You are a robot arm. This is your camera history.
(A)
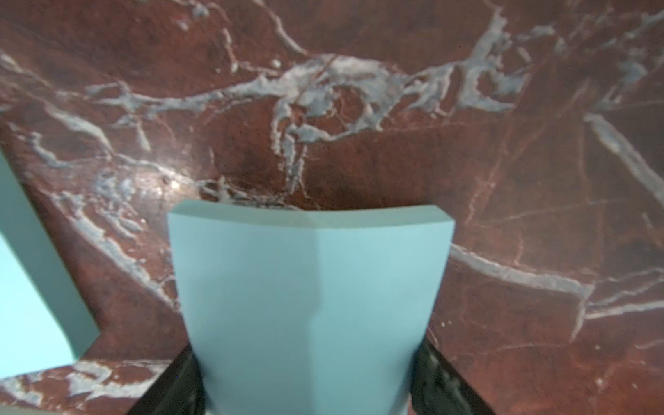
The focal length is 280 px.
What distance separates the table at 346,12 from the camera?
0.068 metres from the camera.
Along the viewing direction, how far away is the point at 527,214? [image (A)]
Roughly 0.095 metres from the viewpoint.
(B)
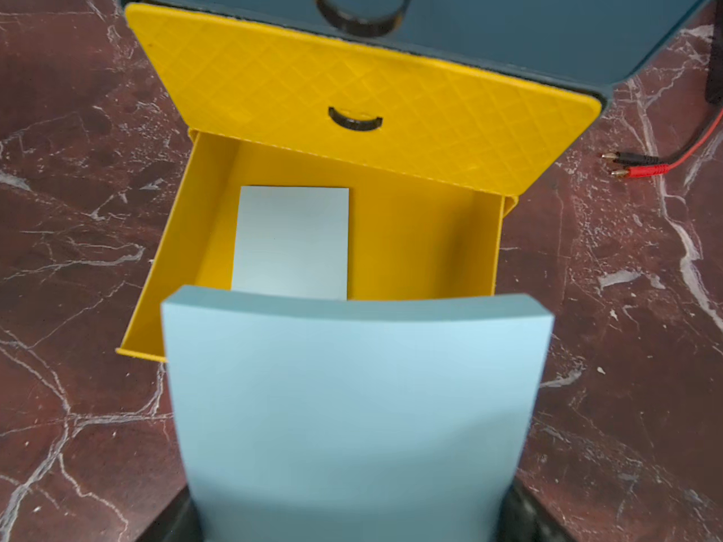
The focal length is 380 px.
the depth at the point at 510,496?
It's about 0.086 metres away.
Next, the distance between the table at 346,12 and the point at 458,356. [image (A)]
Around 0.116 metres, point to point.
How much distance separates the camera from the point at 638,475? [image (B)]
It's about 0.249 metres away.
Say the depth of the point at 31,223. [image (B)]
0.266 metres.
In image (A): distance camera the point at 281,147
Its depth is about 0.077 metres.
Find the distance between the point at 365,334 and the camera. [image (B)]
Somewhere near 0.071 metres.
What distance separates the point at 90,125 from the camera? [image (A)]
It's 0.068 metres away.
